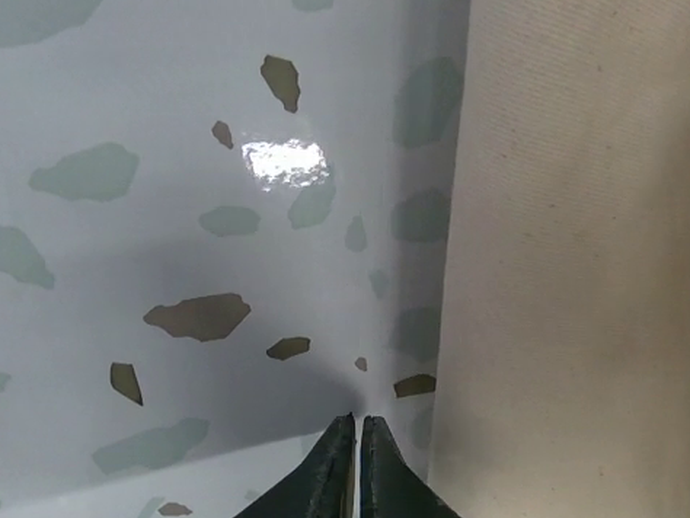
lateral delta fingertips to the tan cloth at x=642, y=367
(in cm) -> Right 8.4 cm.
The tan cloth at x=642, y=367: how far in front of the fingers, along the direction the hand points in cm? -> 2.4 cm.
